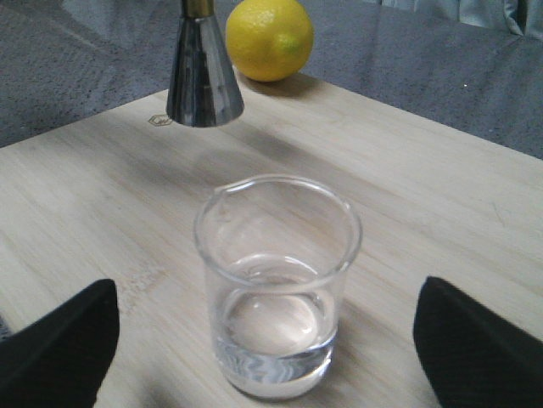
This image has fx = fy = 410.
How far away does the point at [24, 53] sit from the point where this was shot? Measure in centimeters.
42 centimeters.
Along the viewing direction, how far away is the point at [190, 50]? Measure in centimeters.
20 centimeters.
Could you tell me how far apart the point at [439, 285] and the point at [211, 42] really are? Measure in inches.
6 inches.
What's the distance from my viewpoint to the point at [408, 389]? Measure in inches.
6 inches.
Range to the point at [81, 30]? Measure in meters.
0.49 meters.
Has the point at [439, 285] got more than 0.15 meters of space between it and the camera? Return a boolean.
False
